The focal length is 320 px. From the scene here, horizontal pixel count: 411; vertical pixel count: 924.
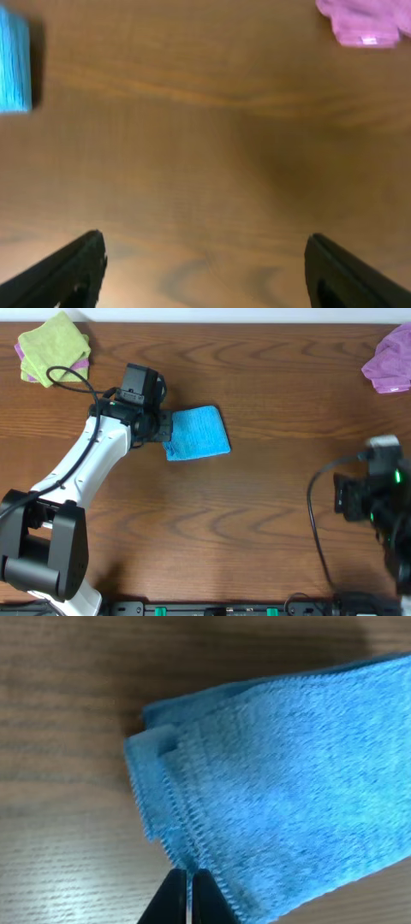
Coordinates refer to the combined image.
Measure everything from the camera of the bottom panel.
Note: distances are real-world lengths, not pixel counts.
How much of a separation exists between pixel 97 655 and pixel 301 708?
110 millimetres

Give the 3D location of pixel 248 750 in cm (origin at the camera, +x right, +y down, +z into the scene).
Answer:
(1.9, -0.9, 14.2)

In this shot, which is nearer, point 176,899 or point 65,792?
point 176,899

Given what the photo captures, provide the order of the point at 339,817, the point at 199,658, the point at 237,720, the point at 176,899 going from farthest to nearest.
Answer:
1. the point at 199,658
2. the point at 339,817
3. the point at 237,720
4. the point at 176,899

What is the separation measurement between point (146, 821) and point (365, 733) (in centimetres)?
11.0

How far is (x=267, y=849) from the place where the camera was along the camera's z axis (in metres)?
0.16

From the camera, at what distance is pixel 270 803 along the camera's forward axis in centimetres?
15.1

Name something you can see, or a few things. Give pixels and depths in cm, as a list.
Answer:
- stitched hem (186, 826): 15.0 cm

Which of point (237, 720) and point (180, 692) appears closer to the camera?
point (237, 720)

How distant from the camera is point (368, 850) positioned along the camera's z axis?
0.17m

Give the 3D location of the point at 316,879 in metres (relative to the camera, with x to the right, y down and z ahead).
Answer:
(0.056, 0.056, 0.163)

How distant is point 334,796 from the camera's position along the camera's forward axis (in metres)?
0.16

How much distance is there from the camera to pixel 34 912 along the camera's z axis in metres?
0.17

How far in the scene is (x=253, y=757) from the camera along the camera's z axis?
5.65 inches

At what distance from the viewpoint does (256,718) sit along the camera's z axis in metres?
0.14

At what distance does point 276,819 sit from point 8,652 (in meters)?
0.16

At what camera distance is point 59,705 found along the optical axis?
0.542 ft

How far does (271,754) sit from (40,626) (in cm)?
13.7
